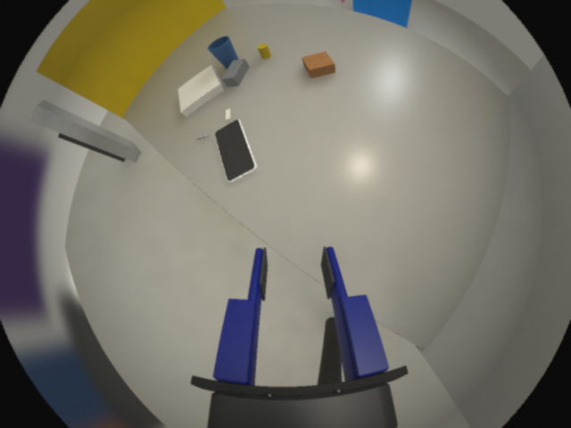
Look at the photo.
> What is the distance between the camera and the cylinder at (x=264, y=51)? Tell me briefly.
Roughly 15.9 in from the viewpoint.
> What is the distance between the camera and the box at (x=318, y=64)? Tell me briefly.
Roughly 14.0 in from the viewpoint.
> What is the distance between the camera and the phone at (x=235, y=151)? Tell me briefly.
Roughly 15.9 in from the viewpoint.
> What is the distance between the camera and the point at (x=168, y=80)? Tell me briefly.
Roughly 21.9 in from the viewpoint.
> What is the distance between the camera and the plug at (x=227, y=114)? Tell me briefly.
Roughly 16.8 in from the viewpoint.
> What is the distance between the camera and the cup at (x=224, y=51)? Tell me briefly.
Roughly 15.0 in from the viewpoint.
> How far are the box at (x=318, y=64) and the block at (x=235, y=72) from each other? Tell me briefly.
Somewhere around 8.8 in.
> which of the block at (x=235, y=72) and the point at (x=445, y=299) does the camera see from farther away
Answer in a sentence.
The block at (x=235, y=72) sits farther back.
